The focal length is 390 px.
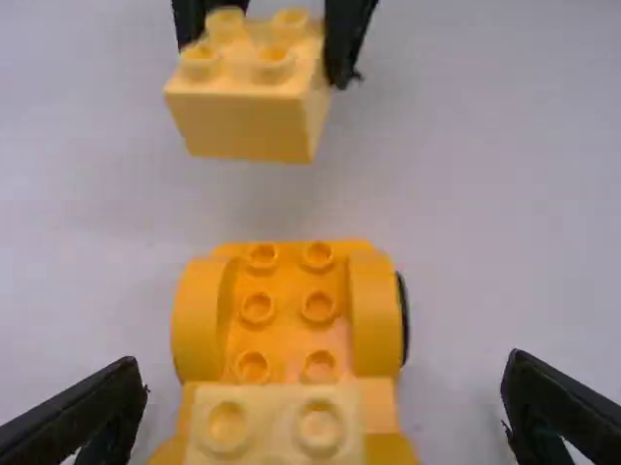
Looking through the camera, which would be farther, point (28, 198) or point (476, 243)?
point (28, 198)

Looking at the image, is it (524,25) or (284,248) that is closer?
(284,248)

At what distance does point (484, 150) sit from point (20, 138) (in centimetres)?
22.0

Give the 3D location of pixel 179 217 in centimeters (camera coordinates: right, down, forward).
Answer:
(-5.2, -0.6, 15.3)

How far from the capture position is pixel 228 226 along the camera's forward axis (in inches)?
5.86

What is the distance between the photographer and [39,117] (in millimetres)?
199

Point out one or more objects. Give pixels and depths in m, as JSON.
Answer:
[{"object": "pale yellow block", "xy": [276, 428], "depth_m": 0.069}]

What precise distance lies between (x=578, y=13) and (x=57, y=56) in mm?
327

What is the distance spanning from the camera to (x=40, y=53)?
240 mm

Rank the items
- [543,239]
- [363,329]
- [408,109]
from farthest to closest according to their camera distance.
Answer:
[408,109] > [543,239] > [363,329]

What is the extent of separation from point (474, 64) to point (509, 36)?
0.041 metres

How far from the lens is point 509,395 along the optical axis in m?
0.088

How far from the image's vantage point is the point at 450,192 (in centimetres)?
15.4

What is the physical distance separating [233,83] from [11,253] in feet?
0.397

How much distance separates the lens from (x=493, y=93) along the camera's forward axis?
7.58 inches

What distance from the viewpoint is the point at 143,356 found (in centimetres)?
11.9

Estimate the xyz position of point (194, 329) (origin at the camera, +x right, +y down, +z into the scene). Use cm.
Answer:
(-2.8, 2.4, 9.4)

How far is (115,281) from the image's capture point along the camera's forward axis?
0.448 ft
